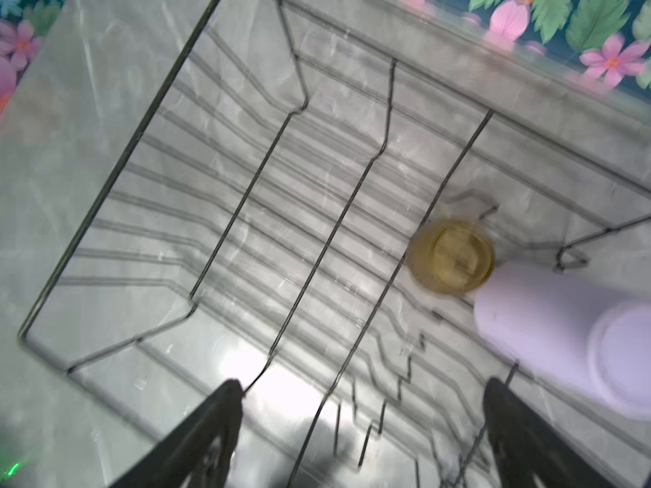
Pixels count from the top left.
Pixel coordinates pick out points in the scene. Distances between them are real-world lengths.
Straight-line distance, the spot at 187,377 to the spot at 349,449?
About 20.3 centimetres.

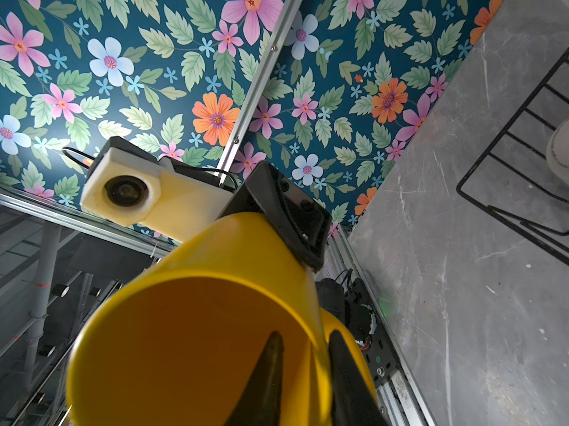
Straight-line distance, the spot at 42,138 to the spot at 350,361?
About 83.6 centimetres.

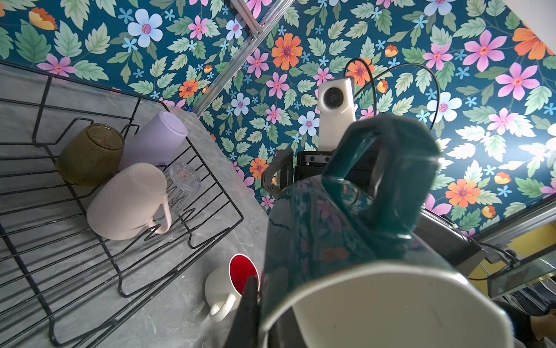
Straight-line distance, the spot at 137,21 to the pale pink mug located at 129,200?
About 45.1 centimetres.

